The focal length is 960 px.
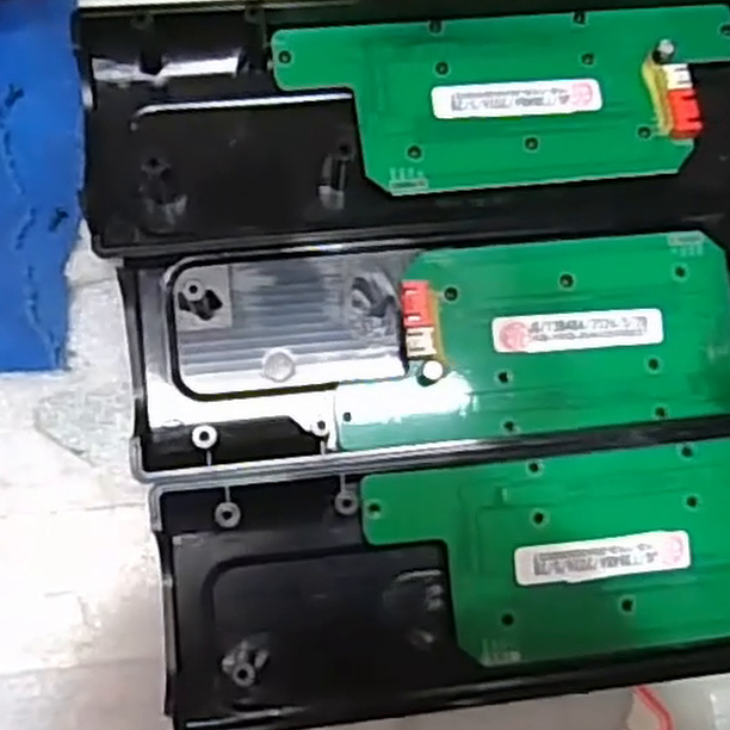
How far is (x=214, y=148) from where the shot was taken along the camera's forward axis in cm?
27.4

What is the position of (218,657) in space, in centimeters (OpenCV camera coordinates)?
(-3.9, 7.9, 25.6)

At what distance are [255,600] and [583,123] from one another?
16.4 centimetres

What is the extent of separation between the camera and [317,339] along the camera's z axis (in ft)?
0.90

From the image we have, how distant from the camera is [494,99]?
0.28 metres

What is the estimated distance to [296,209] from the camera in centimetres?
27.3

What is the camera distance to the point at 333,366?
0.894 feet

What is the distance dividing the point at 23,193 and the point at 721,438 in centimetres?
20.5

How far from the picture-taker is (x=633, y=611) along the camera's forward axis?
25.9 cm

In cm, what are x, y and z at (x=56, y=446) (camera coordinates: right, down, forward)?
(-8.5, 2.3, 26.6)

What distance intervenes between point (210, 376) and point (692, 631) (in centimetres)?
15.2

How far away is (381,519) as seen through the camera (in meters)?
0.26

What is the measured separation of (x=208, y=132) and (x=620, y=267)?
12.4 cm

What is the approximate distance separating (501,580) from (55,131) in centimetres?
17.6

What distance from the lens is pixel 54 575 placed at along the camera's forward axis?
0.26m

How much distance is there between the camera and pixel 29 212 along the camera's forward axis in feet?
0.88

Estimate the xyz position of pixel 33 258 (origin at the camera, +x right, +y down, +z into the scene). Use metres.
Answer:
(-0.091, -0.029, 0.265)

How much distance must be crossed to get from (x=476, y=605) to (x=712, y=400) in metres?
0.09
